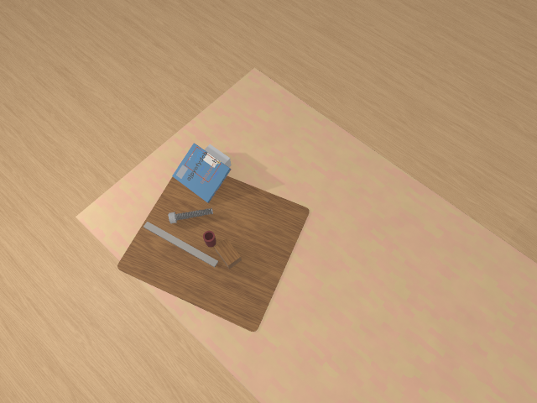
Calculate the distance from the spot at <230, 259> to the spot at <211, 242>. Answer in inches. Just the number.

3

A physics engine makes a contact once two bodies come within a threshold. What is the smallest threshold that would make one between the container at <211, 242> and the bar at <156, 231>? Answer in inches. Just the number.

1

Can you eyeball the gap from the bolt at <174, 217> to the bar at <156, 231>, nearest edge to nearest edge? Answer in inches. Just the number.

1

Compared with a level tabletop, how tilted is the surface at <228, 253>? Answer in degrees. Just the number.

0

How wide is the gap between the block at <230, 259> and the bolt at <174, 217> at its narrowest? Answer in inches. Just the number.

4

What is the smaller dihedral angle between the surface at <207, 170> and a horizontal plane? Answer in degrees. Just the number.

25

